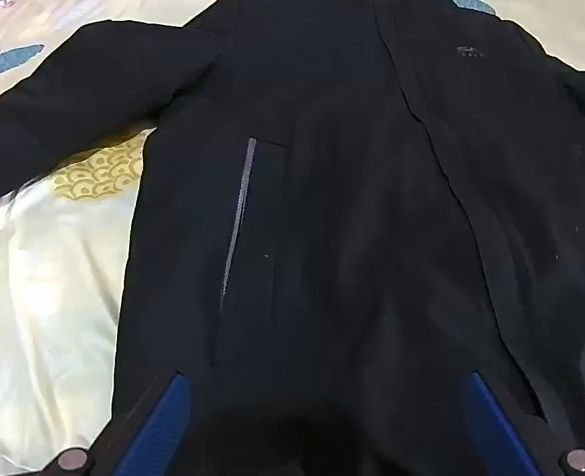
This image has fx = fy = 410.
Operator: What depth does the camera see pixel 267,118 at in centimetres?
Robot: 34.5 cm
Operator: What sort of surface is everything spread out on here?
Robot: It is a pale cream fabric with yellow and blue patterns.
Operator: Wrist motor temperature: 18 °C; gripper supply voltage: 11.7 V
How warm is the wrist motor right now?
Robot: The wrist motor is at 18 °C.
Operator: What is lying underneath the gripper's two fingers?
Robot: A black jacket
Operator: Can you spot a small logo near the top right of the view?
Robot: Yes, there is a small, faint logo there.
